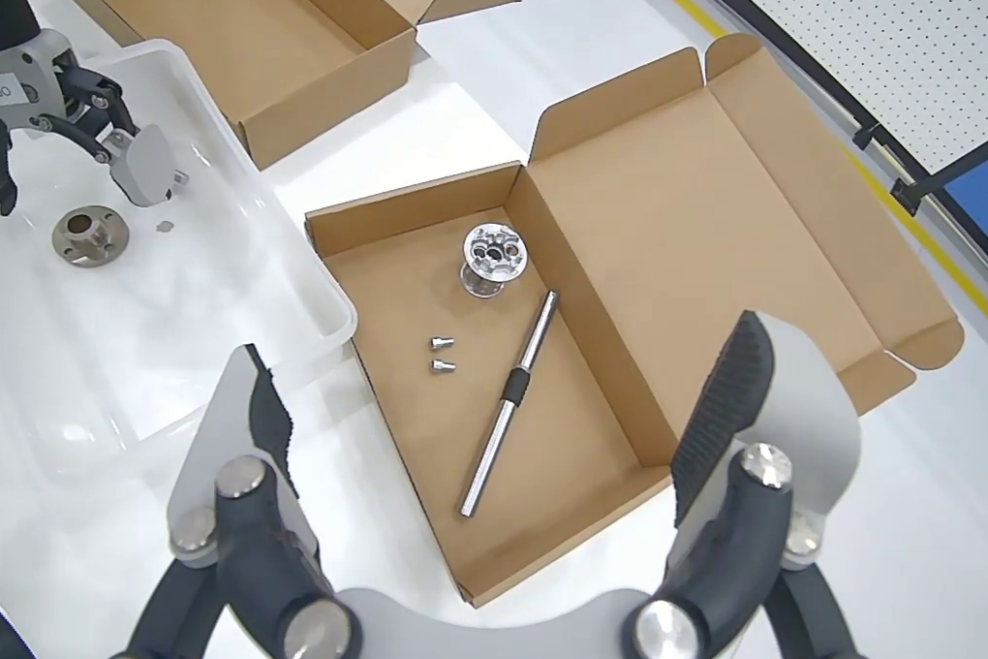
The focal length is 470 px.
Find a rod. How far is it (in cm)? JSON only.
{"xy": [516, 381], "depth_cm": 41.4}
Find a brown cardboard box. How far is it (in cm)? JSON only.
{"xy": [671, 203], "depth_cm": 44.4}
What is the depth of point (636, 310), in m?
0.417
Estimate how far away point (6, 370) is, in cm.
32.7
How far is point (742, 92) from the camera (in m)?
0.452
